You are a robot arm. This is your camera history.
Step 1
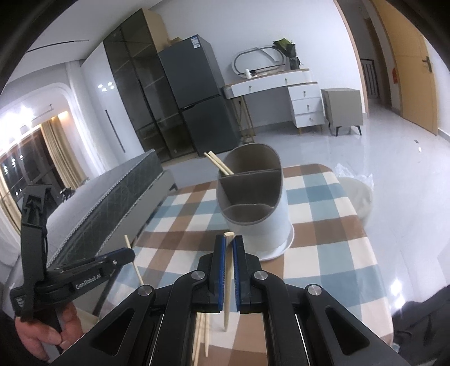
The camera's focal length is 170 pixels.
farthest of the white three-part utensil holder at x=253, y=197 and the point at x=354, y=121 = point at x=354, y=121
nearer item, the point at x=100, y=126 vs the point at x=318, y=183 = point at x=318, y=183
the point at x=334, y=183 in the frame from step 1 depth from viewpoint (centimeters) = 39.9
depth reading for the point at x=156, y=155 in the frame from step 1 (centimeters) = 119.8
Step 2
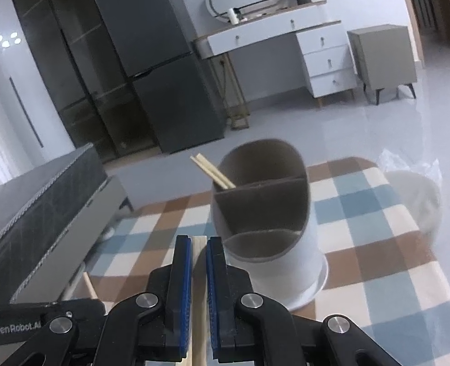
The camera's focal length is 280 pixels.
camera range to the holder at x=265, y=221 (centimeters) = 30.8
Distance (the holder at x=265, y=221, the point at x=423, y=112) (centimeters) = 155.6
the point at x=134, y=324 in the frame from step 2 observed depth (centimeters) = 6.8
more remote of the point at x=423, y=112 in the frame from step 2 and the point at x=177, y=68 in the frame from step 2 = point at x=177, y=68 in the frame from step 2
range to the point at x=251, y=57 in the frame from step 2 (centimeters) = 213.4
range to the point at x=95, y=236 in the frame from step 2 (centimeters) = 105.1
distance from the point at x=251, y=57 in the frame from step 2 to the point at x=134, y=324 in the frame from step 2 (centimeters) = 233.6
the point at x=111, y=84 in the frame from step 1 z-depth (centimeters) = 161.7
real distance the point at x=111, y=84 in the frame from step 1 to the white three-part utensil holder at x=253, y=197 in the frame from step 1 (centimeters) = 264.3
